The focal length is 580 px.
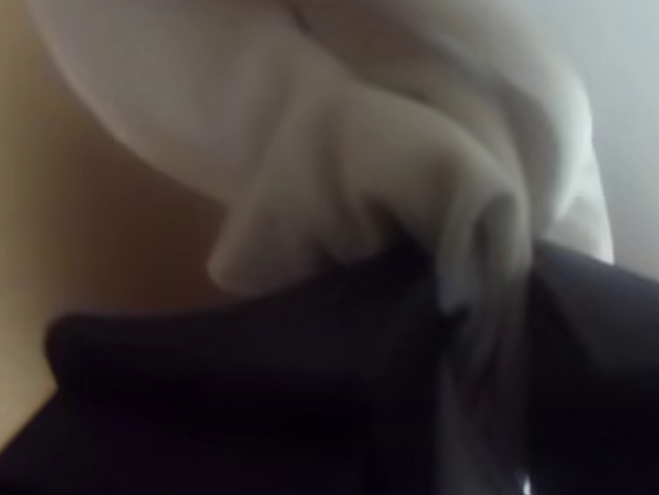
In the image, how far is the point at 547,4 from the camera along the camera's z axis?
50.4 centimetres

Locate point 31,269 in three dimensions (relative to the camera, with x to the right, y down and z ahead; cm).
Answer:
(-10.8, 1.4, 18.9)

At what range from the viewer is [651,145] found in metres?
0.471

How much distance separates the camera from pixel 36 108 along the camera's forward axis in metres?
0.205

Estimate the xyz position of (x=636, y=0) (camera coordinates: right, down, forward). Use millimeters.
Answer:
(279, -222, 439)

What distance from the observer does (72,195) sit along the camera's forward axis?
8.16 inches

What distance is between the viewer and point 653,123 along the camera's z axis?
0.463 m

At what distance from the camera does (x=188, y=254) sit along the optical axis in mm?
224

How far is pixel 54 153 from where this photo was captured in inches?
8.12

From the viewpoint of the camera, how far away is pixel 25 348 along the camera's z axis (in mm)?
178

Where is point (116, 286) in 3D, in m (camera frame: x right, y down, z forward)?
(-0.080, 0.018, 0.206)

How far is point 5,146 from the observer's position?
0.194m
